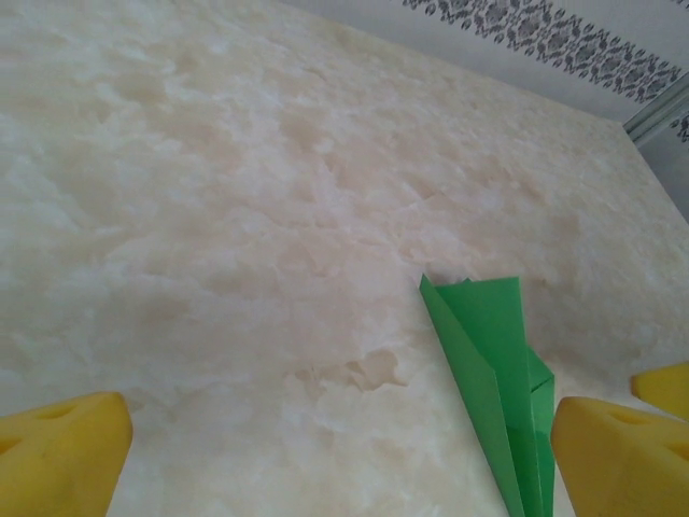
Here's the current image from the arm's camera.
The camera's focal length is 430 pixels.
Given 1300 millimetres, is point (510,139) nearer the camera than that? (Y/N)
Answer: Y.
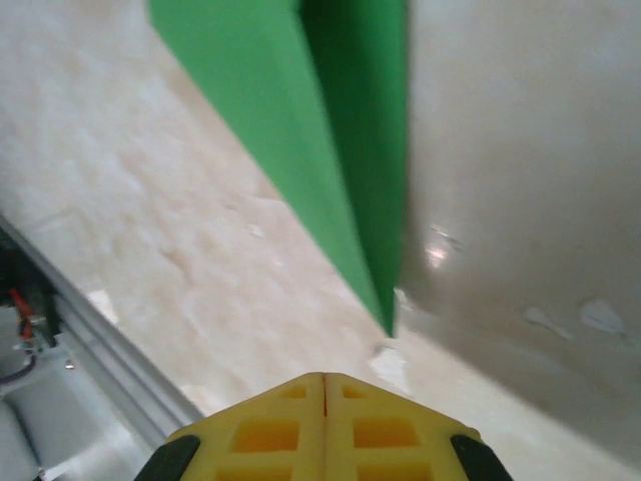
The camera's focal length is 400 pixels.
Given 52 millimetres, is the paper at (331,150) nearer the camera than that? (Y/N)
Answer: N.
